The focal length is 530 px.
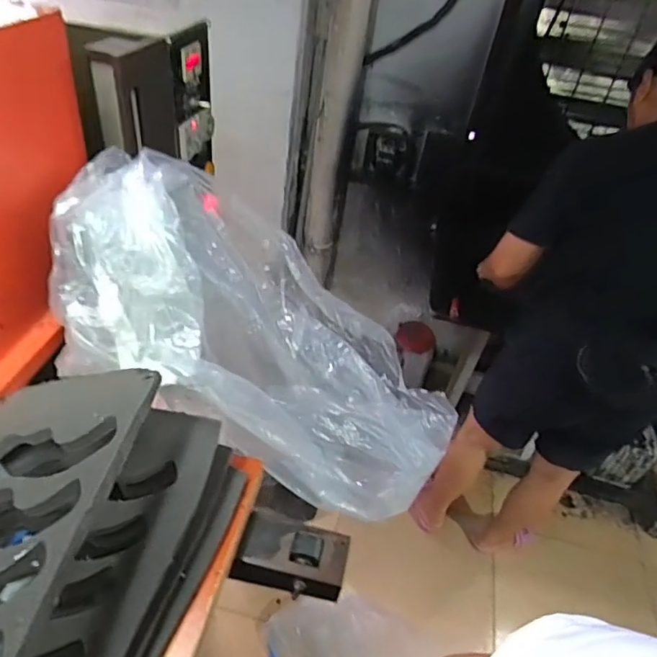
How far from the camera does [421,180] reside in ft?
5.552

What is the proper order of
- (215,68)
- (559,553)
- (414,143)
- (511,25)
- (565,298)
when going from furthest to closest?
(559,553) → (414,143) → (215,68) → (511,25) → (565,298)

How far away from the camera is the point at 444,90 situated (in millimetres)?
1528

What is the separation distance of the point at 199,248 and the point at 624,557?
1883 mm

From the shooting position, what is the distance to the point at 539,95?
143.0 centimetres

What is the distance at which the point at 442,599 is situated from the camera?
1463 mm

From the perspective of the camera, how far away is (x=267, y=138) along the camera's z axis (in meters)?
1.506

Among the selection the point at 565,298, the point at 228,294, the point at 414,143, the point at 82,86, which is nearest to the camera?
the point at 228,294

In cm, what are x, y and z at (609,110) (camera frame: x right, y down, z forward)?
(67.1, -52.1, 128.0)

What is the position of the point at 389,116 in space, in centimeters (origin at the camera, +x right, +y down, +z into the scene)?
(17.8, -61.9, 156.0)

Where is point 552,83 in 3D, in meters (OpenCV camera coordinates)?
(0.591, -0.646, 1.413)

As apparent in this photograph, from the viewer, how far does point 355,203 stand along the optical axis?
1.802 metres

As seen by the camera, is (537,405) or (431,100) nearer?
(537,405)

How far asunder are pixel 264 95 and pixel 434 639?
150.3cm

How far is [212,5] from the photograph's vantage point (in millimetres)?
1328

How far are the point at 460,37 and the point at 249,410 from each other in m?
1.248

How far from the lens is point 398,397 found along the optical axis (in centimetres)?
85.4

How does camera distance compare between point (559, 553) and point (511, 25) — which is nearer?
point (511, 25)

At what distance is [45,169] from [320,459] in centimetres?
46.0

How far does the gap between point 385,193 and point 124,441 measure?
1457 mm

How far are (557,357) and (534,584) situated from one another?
94.0 cm

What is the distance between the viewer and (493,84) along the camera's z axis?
1.433 metres

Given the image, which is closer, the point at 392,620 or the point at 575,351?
the point at 575,351
